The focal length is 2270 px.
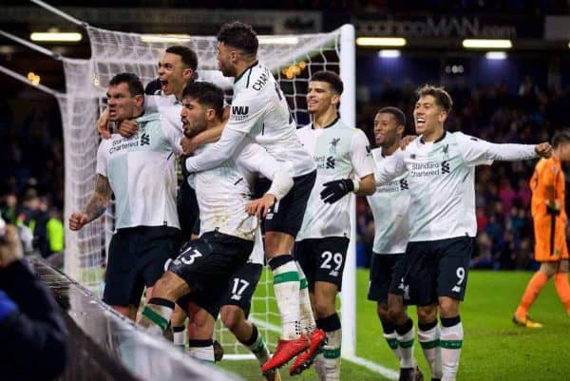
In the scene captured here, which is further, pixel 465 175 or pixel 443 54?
pixel 443 54

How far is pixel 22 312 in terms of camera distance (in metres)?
6.16

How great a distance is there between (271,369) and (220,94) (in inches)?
63.0

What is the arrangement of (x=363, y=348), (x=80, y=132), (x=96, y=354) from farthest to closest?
(x=80, y=132), (x=363, y=348), (x=96, y=354)

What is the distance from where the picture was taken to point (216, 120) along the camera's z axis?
12977mm

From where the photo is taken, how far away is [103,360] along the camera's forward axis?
291 inches

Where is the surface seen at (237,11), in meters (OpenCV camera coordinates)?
(-1.22, -4.53, 57.66)

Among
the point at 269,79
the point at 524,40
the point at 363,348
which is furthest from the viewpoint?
the point at 524,40

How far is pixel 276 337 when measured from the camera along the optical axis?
22719 mm

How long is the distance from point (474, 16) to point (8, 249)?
56.3 meters

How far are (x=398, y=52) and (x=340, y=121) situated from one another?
5220cm

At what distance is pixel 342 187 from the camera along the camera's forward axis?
1433 centimetres

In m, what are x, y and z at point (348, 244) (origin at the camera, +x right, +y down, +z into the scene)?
(0.44, 0.37, 15.67)

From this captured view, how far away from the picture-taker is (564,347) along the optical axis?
819 inches

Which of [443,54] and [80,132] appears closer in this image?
[80,132]

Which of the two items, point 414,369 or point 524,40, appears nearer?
point 414,369

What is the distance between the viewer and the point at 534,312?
2873 cm

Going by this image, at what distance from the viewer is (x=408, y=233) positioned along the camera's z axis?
17.2m

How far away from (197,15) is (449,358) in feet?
142

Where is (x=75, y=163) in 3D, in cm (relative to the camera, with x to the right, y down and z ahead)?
(-261, -33, 2837)

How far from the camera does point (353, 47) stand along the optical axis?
814 inches

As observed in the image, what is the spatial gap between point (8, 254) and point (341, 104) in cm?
1455

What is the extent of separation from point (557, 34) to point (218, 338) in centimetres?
4157
